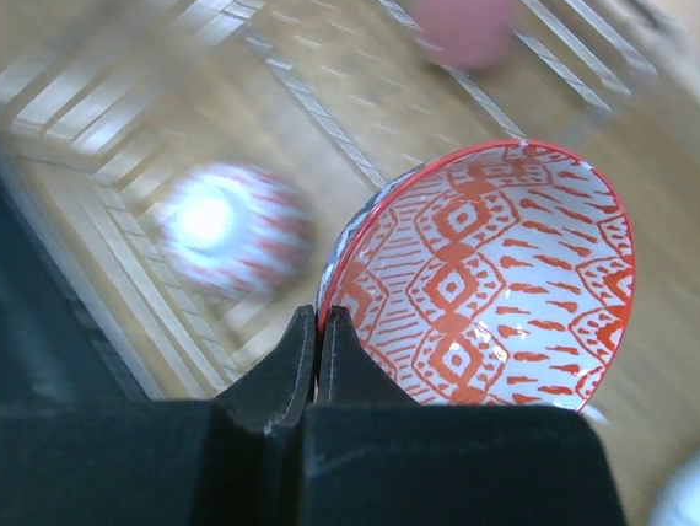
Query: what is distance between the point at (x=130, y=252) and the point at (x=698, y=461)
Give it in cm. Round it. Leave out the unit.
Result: 50
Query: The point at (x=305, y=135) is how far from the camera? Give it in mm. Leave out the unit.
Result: 437
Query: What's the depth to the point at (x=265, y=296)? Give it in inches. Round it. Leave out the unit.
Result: 17
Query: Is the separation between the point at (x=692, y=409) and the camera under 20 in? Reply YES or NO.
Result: YES
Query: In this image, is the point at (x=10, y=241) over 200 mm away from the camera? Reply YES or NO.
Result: YES
